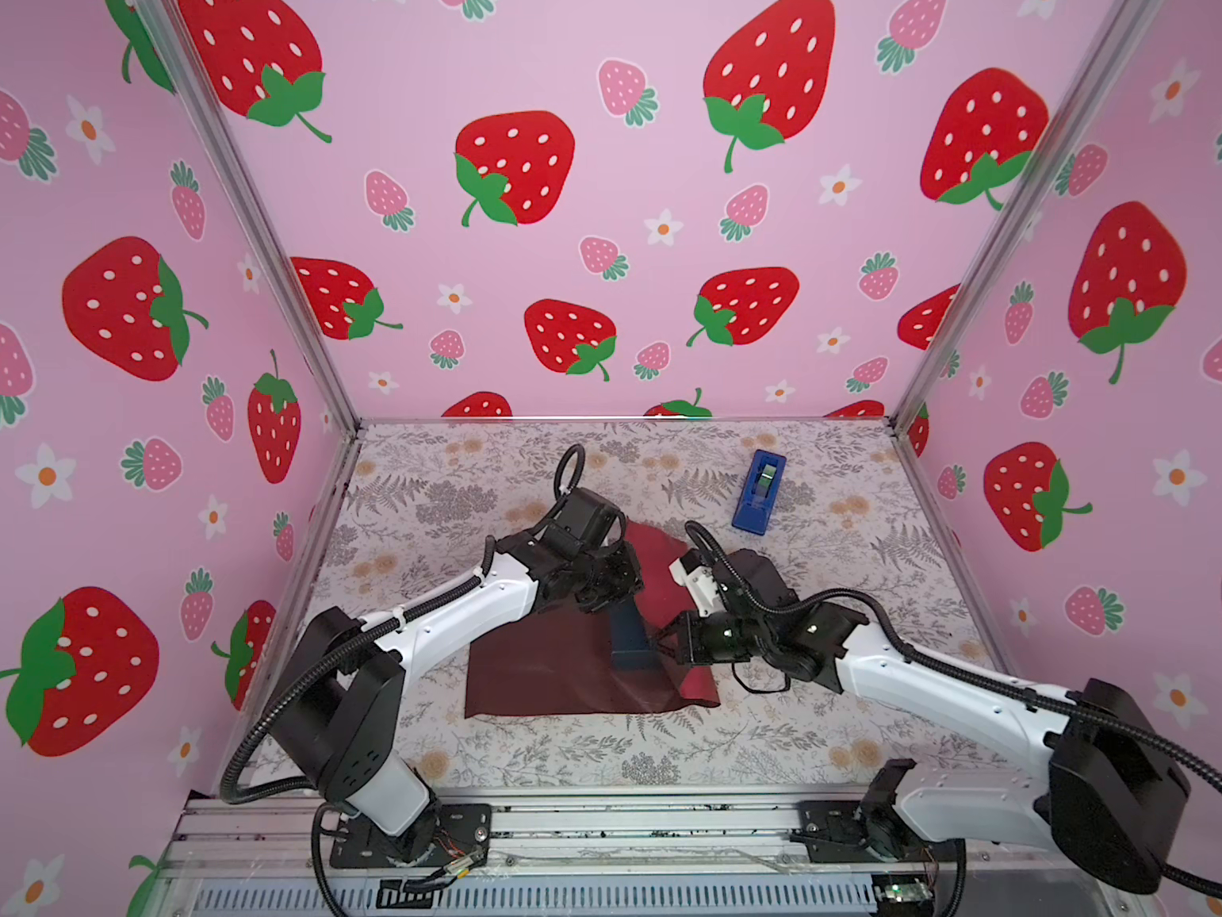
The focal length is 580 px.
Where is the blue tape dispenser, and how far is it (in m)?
(755, 504), 1.020 m
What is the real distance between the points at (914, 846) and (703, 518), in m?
0.576
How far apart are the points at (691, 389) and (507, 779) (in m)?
0.806
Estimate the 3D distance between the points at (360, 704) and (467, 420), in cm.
88.2
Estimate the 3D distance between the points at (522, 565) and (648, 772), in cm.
40.3
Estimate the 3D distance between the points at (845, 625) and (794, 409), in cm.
75.7
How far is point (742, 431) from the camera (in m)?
1.231
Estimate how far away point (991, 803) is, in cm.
53.2
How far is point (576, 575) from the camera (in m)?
0.660
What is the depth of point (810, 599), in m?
0.639
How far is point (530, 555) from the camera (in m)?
0.624
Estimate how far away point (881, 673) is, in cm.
54.0
